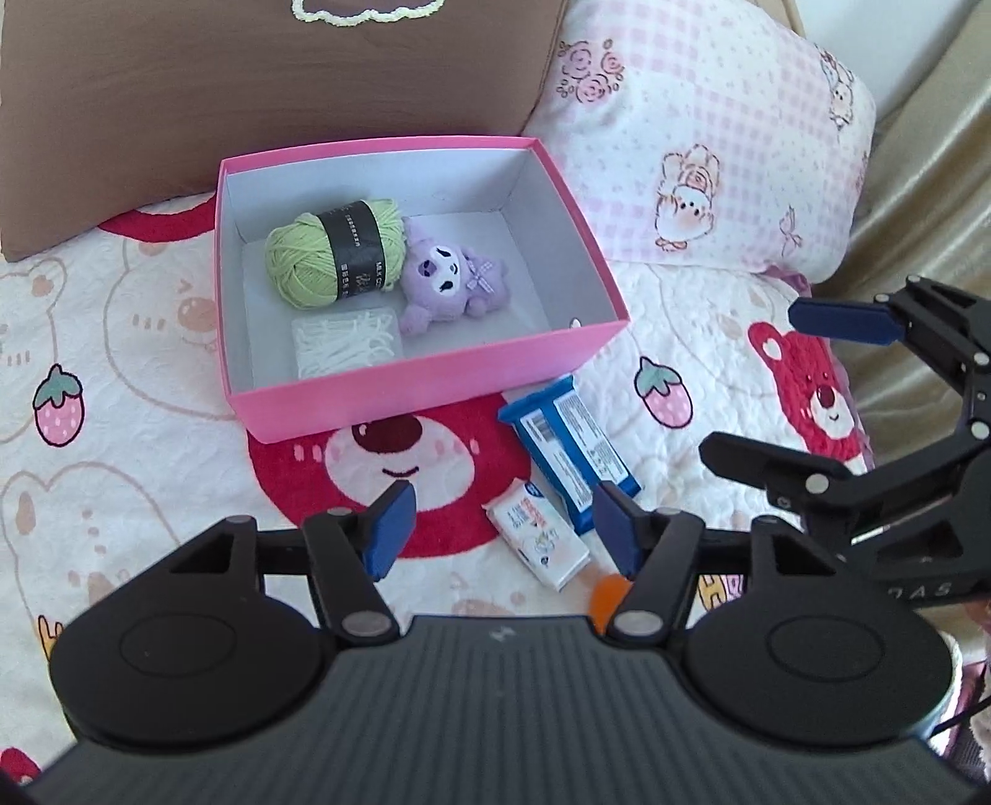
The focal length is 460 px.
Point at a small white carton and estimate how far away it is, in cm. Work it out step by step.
Position in the image: (536, 536)
Edge pixels: (515, 553), (561, 515)
Size in the image = √((561 - 515)² + (553 - 515)²) = 60 px
Actual size ≈ 4.6 cm
Distance from the camera = focal length × actual size / size in the image = 460 × 4.6 / 60 = 35.3 cm
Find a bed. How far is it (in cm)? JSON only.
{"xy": [124, 384], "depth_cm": 29.2}
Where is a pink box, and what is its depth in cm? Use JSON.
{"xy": [434, 378], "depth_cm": 30.9}
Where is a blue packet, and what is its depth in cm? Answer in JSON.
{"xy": [570, 446], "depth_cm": 37.9}
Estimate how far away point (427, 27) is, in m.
0.317
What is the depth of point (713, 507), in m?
0.406
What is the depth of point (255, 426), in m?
0.279
